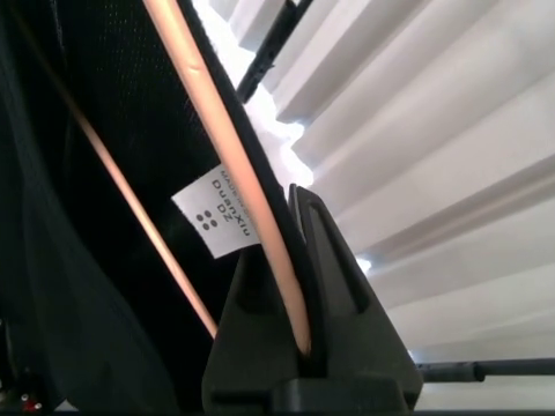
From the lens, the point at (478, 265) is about 1038 mm away.
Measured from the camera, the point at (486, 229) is 998 mm away.
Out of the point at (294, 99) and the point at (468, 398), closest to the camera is the point at (468, 398).
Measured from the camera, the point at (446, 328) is 1154 mm away.
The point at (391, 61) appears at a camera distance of 1098 mm.
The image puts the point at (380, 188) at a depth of 1213 mm.
